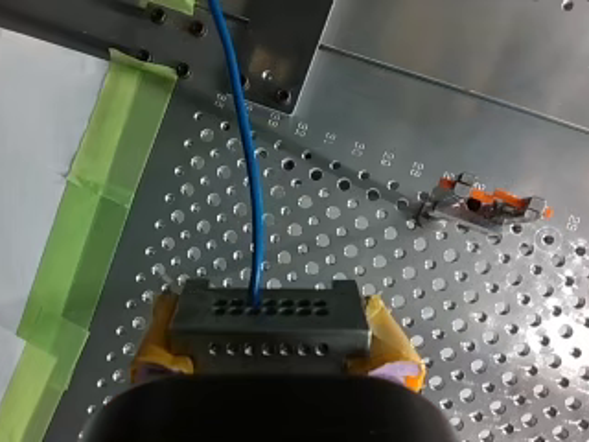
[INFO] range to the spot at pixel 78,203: 38.8 cm.
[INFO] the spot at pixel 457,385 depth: 36.1 cm.
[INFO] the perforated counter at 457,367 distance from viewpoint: 36.1 cm.
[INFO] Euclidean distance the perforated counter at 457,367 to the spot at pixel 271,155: 18.4 cm.
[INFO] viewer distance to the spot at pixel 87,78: 39.0 cm.
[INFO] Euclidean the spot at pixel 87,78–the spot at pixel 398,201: 23.4 cm.
